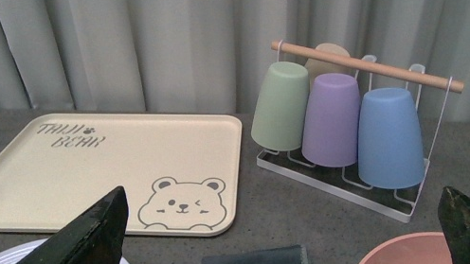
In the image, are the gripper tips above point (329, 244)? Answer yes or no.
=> yes
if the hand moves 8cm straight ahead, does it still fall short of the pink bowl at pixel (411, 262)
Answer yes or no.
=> yes
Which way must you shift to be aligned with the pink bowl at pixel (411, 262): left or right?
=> right
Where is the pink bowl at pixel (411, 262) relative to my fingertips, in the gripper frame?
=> right by 14.3cm, down by 22.0cm, forward by 15.0cm
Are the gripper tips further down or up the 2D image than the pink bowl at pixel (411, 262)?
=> up
